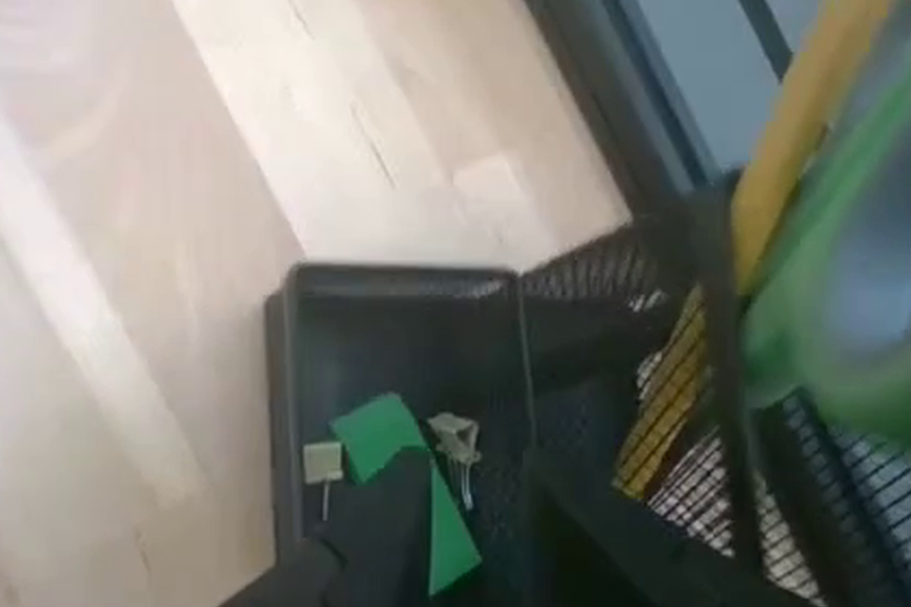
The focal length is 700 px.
For the yellow pencil at pixel (745, 241), give the up-or-down offset from the gripper's boresight in the wrist image. A rough figure will do.
Answer:
0.04 m up.
Give me the depth of the yellow pencil at pixel (745, 241). A rough figure will do.
Answer:
Around 0.09 m.
Does the end effector need a leftward or rightward shift to align with the yellow pencil at pixel (745, 241)?
Answer:
Right.
